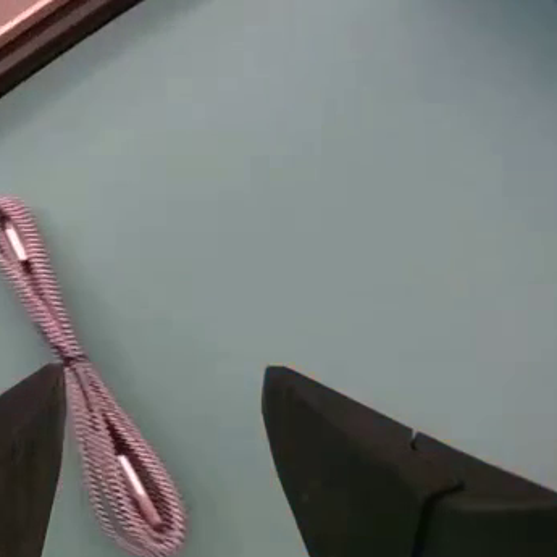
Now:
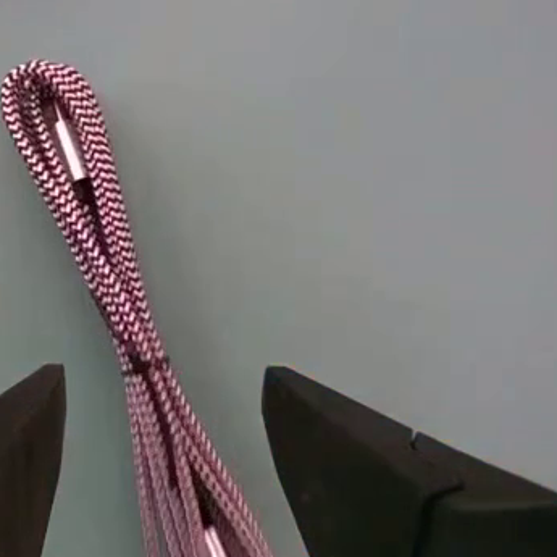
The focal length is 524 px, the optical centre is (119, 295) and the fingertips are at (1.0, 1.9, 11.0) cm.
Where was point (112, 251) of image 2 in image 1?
[45, 296]
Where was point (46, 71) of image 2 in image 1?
[0, 201]
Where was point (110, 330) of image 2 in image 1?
[47, 342]
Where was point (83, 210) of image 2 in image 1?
[26, 277]
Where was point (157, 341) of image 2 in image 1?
[77, 345]
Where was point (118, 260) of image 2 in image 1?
[49, 301]
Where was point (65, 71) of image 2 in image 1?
[11, 200]
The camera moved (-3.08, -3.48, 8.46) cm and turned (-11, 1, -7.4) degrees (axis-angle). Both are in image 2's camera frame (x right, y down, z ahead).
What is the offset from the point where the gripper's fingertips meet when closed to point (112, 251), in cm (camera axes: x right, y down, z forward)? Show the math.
Same point in image 1: (45, 296)
Lens distortion: small
Without the rotation = (45, 296) rotated by (11, -1, 7.4) degrees = (41, 184)
Disparity in x = 41 - 112 = -71 px
Pixels from centre = 41 - 119 = -78 px
Depth = (focal length * move right - pixels from centre * move ahead) / disparity = (524 * (-3.08) - (-78) * 8.46) / (-71) = (-1613.92 - (-659.88)) / (-71) = -954.04 / (-71) = 13.4 cm
Right of the camera = (x - centre x) * depth / focal length = (112 - 119) * 13.4 / 524 = -0.2 cm
Down from the camera = (y - centre y) * depth / focal length = (251 - 295) * 13.4 / 524 = -1.1 cm
Offset = (right, down, depth) - fingertips = (-0.2, -1.1, 13.4) - (1.0, 1.9, 11.0) = (-1.2, -3.0, 2.4) cm
Would closing now pinch that exact spot? no
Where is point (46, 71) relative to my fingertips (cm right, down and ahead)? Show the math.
Same point in image 1: (0, 201)
Lens distortion: small
Without the rotation = (0, 201) rotated by (11, -1, 7.4) degrees = (4, 75)
Disparity in x = 4 - 46 = -42 px
Pixels from centre = 4 - 119 = -115 px
Depth = (focal length * move right - pixels from centre * move ahead) / disparity = (524 * (-3.08) - (-115) * 8.46) / (-42) = (-1613.92 - (-972.9)) / (-42) = -641.02 / (-42) = 15.3 cm
Right of the camera = (x - centre x) * depth / focal length = (46 - 119) * 15.3 / 524 = -2.1 cm
Down from the camera = (y - centre y) * depth / focal length = (71 - 295) * 15.3 / 524 = -6.5 cm
Offset = (right, down, depth) - fingertips = (-2.1, -6.5, 15.3) - (1.0, 1.9, 11.0) = (-3.1, -8.4, 4.3) cm
Would closing now pinch that exact spot? no
